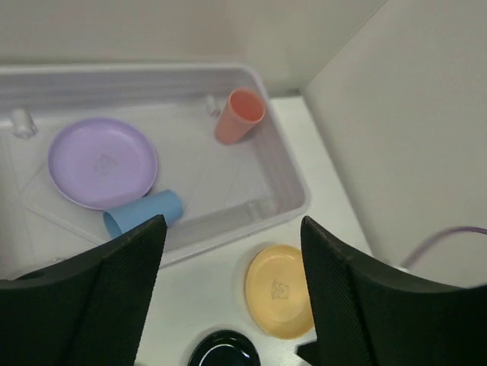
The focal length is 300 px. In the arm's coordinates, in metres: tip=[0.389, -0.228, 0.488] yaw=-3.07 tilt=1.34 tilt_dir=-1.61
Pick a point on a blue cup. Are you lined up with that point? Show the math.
Blue cup: at (120, 219)
Where the gripper would land, going straight down: (128, 292)
Offset right in the picture ≈ -0.039 m
Offset up in the picture ≈ 0.111 m
Picture right, in the arm's axes = (cos(yaw), sin(yaw)) = (cos(-3.07), sin(-3.07)) = (-0.997, -0.072)
Picture up, in the arm's axes = (-sin(yaw), cos(yaw)) = (0.072, -0.997)
Move = offset right × picture right + offset up × picture up = -0.039 × (-0.997, -0.072) + 0.111 × (0.072, -0.997) = (0.047, -0.108) m
Target = tip + move = (0.389, -0.228) + (0.047, -0.108) = (0.436, -0.336) m
Distance to move = √(0.047² + (-0.108)²) = 0.118 m
Lined up (within 0.02 m)? 0.118 ≥ 0.02, so no
